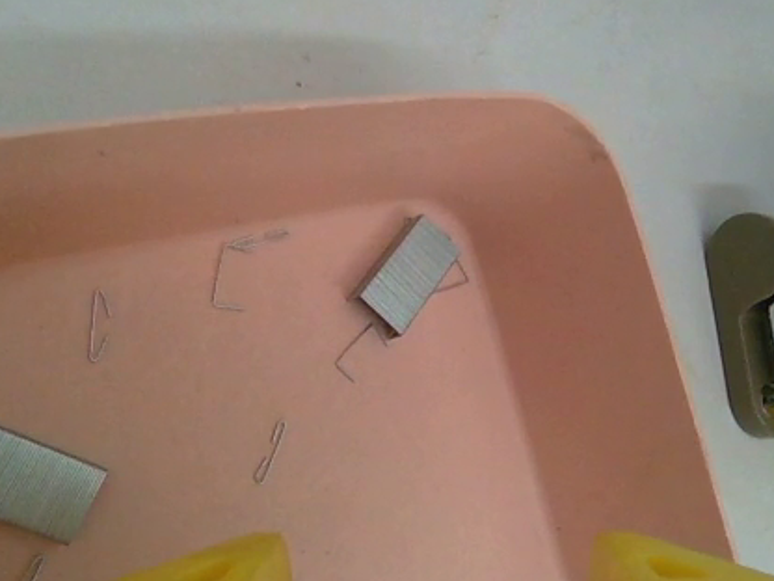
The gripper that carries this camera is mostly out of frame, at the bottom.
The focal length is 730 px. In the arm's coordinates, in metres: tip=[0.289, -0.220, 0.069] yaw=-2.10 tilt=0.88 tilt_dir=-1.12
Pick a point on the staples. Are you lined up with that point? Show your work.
Staples: pixel (408, 274)
Going straight down, the gripper lands at: (280, 542)
Error right in the picture ≈ 0.024 m
Error up in the picture ≈ 0.054 m
Picture right, in the arm's axes = (cos(yaw), sin(yaw)) = (cos(-2.10), sin(-2.10)) = (-0.505, -0.863)
Picture up, in the arm's axes = (-sin(yaw), cos(yaw)) = (0.863, -0.505)
Move = error right × picture right + error up × picture up = 0.024 × (-0.505, -0.863) + 0.054 × (0.863, -0.505) = (0.034, -0.048) m
Goal = tip + move = (0.289, -0.220) + (0.034, -0.048) = (0.323, -0.268) m
Distance to move = √(0.034² + (-0.048)²) = 0.059 m
Lined up (within 0.02 m)? 0.059 ≥ 0.02, so no
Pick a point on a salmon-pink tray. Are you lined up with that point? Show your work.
Salmon-pink tray: pixel (659, 410)
Going straight down, the gripper lands at: (280, 542)
Error right in the picture ≈ 0.063 m
Error up in the picture ≈ 0.024 m
Picture right, in the arm's axes = (cos(yaw), sin(yaw)) = (cos(-2.10), sin(-2.10)) = (-0.505, -0.863)
Picture up, in the arm's axes = (-sin(yaw), cos(yaw)) = (0.863, -0.505)
Move = error right × picture right + error up × picture up = 0.063 × (-0.505, -0.863) + 0.024 × (0.863, -0.505) = (-0.011, -0.066) m
Goal = tip + move = (0.289, -0.220) + (-0.011, -0.066) = (0.278, -0.286) m
Distance to move = √((-0.011)² + (-0.066)²) = 0.067 m
Lined up (within 0.02 m)? 0.067 ≥ 0.02, so no
